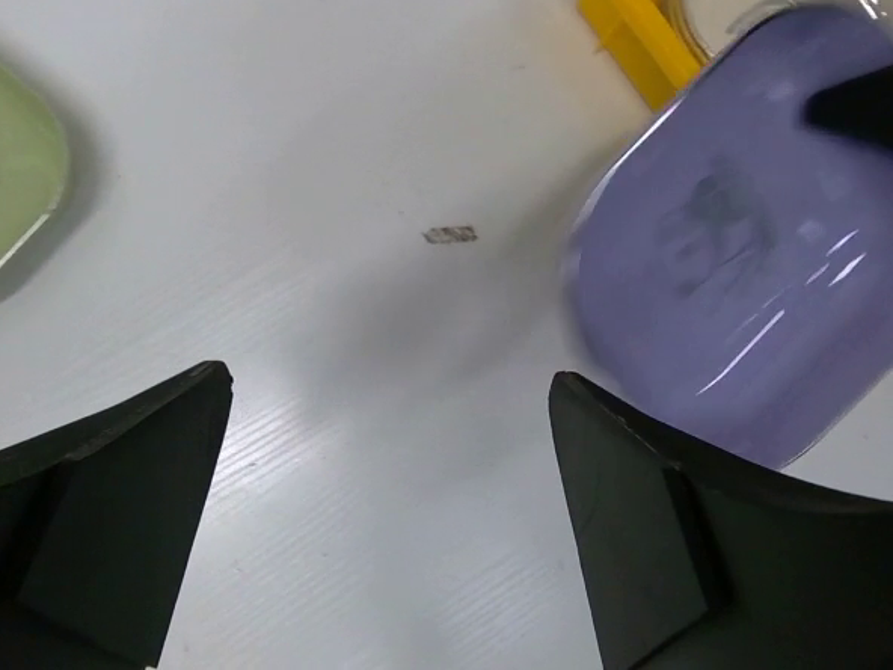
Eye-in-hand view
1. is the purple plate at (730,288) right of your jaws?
yes
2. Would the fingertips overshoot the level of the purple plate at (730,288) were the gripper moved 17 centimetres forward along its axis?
yes
